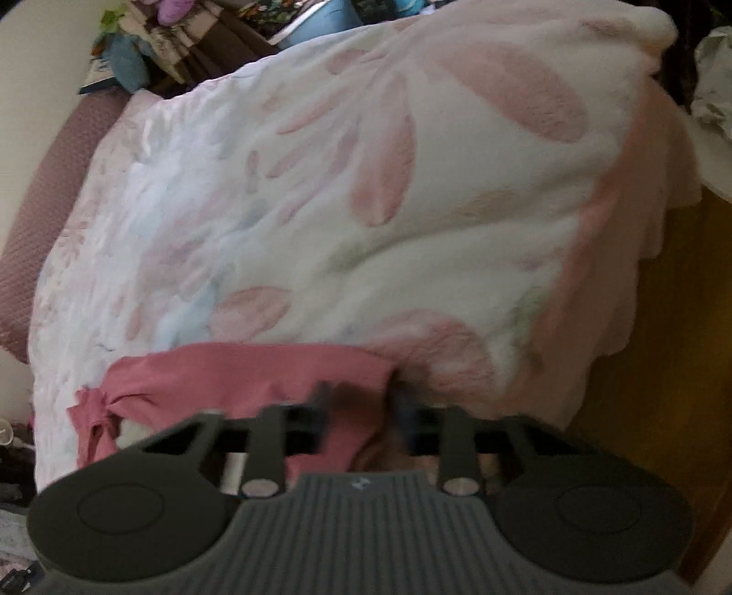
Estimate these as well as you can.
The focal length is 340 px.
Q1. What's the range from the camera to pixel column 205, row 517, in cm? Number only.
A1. 4.6

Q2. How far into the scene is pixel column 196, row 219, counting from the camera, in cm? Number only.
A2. 43.4

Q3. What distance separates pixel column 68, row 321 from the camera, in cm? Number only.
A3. 88.5

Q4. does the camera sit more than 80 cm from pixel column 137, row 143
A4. yes

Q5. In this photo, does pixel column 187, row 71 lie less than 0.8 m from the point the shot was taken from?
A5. no

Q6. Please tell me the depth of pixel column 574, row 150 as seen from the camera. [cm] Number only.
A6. 13.0

